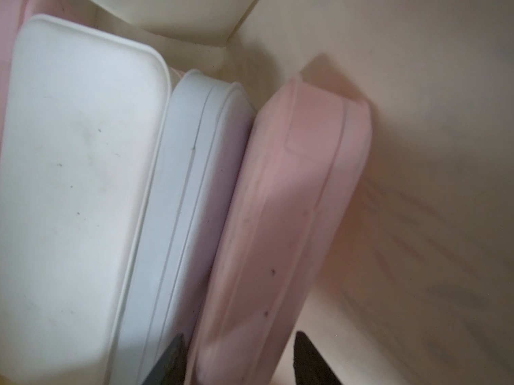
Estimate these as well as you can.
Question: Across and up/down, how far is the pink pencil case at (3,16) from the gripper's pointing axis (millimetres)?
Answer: Move the gripper 107 millimetres left and 115 millimetres up.

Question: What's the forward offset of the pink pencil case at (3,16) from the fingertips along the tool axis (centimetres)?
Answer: 7 centimetres ahead.

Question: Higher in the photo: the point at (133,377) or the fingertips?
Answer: The fingertips are higher in the photo.

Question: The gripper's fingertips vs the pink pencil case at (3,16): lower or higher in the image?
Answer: The gripper's fingertips are lower in the image.

